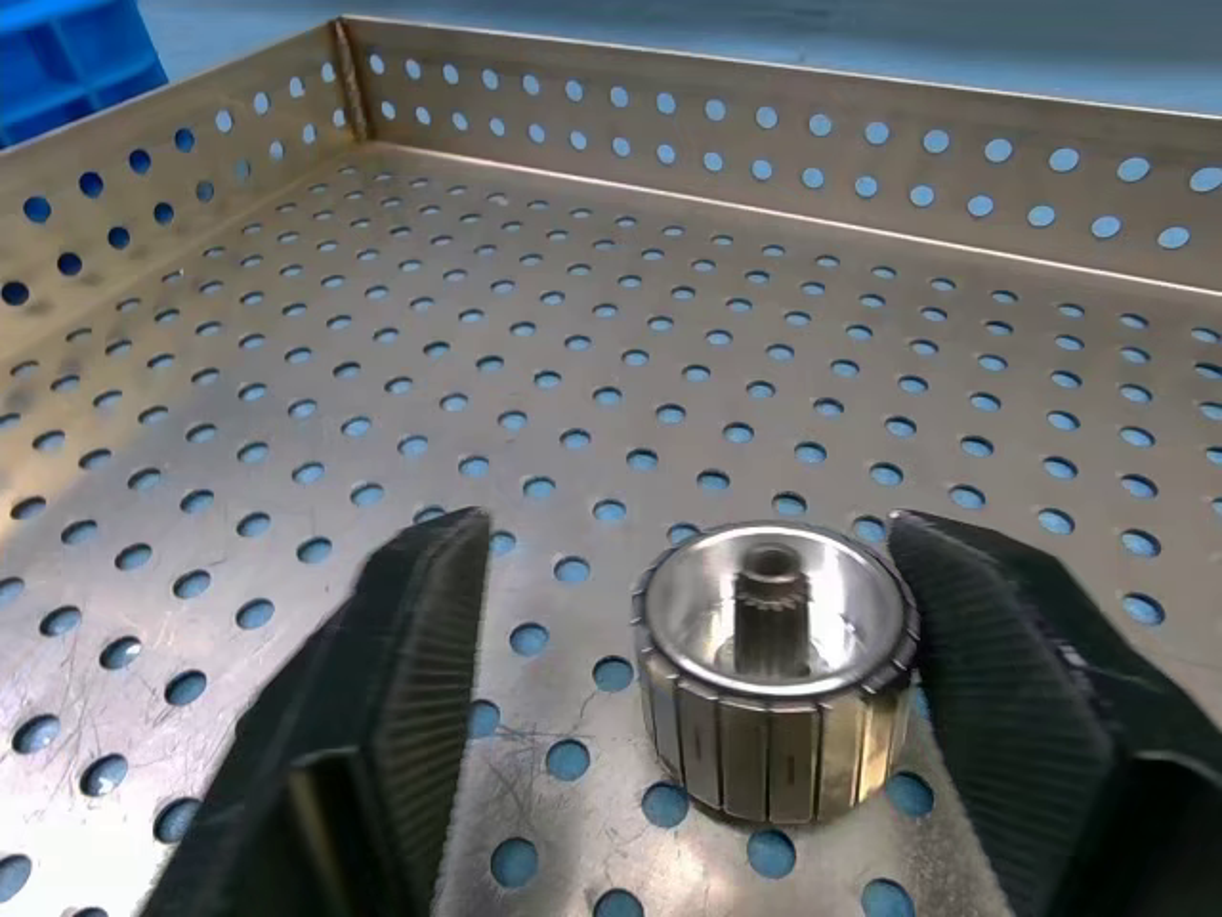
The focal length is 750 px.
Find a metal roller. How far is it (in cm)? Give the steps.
Pixel: (774, 625)
Opposite edges: (776, 524), (776, 822)
Apparent size = 822 − 524 = 298 px
Actual size ≈ 3.8 cm
Distance = focal length × actual size / apparent size = 750 × 3.8 / 298 = 9.6 cm
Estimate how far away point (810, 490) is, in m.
0.14
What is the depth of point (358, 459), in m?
0.15
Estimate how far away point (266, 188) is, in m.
0.24
